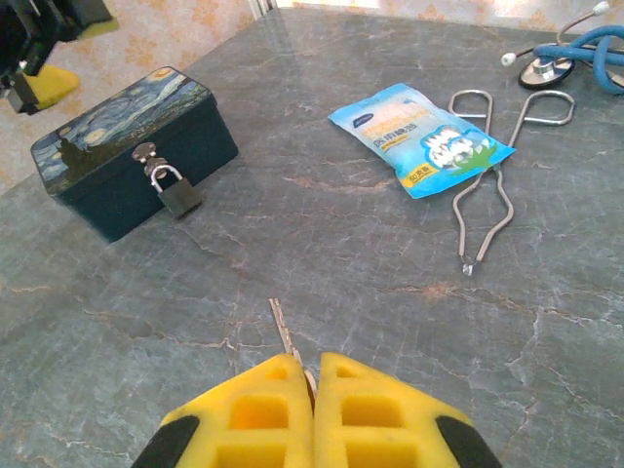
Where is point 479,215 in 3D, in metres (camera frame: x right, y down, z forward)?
(0.122, -0.011, 0.285)

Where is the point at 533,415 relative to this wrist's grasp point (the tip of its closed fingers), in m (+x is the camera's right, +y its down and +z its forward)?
(0.113, 0.062, 0.104)

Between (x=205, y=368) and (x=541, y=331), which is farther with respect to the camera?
(x=205, y=368)

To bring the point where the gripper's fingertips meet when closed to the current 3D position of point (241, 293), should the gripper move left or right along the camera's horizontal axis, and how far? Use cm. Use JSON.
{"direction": "left", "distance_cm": 5.9}

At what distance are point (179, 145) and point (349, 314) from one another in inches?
9.24

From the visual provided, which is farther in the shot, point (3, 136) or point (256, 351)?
point (3, 136)

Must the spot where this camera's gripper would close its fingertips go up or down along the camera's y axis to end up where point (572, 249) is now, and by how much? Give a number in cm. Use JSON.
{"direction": "up", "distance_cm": 2.3}

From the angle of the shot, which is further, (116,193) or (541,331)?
(116,193)

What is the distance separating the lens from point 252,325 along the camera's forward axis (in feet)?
0.911

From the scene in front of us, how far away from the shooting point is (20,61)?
32.8 centimetres

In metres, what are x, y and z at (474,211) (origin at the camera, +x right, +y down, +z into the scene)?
(0.120, -0.015, 0.289)

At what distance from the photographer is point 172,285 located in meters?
0.323

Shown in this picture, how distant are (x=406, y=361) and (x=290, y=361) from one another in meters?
0.166

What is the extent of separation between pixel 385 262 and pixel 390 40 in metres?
0.350

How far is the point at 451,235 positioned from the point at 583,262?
0.083m

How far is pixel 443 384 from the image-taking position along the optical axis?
0.717 ft

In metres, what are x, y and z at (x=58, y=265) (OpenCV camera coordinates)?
(-0.259, 0.035, 0.380)

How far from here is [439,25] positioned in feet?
1.591

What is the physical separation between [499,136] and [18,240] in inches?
20.34

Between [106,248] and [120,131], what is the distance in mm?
116

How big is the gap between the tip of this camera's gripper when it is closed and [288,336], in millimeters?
167

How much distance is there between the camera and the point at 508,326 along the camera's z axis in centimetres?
22.9

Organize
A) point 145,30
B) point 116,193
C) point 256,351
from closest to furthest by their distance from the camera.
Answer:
point 256,351 → point 116,193 → point 145,30

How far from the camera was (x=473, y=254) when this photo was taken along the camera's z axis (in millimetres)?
266

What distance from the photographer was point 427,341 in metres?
0.236

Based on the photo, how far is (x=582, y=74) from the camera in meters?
0.353

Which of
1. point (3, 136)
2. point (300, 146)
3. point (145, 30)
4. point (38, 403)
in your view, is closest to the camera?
point (38, 403)
